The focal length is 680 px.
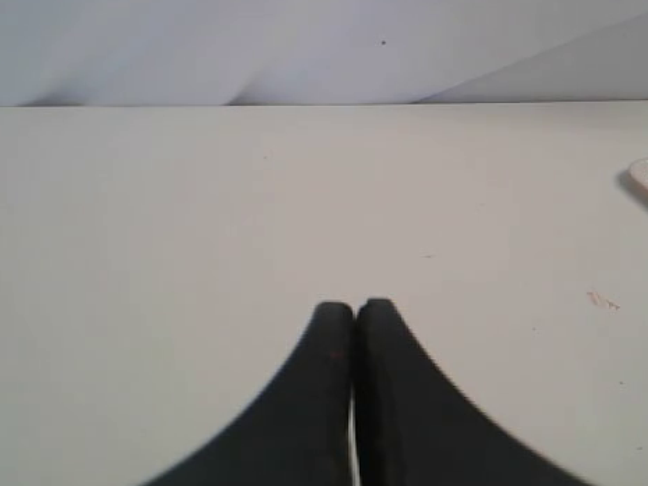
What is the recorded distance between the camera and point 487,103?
71.1 cm

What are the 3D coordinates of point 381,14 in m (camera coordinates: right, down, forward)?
(0.056, -0.223, 0.654)

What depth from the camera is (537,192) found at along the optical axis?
543mm

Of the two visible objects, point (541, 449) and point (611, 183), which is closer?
point (541, 449)

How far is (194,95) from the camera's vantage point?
2.308 feet

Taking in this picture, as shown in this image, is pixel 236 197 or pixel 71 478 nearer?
pixel 71 478

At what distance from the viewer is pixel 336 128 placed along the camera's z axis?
656 mm

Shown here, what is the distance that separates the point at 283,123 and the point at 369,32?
124mm

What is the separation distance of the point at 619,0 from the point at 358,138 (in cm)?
29.6

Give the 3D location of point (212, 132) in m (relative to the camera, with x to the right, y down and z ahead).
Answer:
(-0.106, -0.105, 0.649)

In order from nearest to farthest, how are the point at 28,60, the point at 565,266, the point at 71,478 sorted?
the point at 71,478, the point at 565,266, the point at 28,60

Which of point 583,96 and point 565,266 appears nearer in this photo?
point 565,266

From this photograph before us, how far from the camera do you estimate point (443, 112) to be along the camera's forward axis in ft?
2.27

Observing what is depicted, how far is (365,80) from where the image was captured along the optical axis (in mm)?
699

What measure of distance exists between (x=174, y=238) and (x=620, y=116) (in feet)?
1.53

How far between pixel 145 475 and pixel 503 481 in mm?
290

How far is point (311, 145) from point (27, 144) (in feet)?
0.85

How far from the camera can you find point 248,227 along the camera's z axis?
504 mm

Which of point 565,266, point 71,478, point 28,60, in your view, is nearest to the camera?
point 71,478

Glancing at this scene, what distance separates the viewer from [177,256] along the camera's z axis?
475mm

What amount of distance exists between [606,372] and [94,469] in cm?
26.5

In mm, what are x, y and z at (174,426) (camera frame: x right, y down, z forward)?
(-73, 90, 351)

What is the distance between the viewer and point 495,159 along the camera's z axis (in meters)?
0.60
